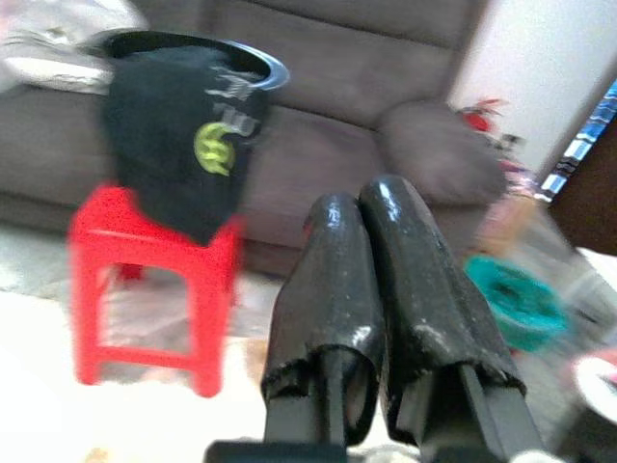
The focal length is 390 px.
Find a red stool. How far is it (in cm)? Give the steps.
Location: (110, 233)
Edge pixels: (73, 282), (232, 298)
Apparent span = √((232 - 73)² + (298 - 282)²) = 160 px
Actual span ≈ 29.9 cm
Distance from the camera = focal length · actual span / apparent span = 390 · 29.9 / 160 = 72.9 cm
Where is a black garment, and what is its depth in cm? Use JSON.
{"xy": [183, 116], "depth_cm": 52.2}
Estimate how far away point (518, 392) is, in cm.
7.3
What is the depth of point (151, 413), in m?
0.878
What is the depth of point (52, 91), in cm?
101.3
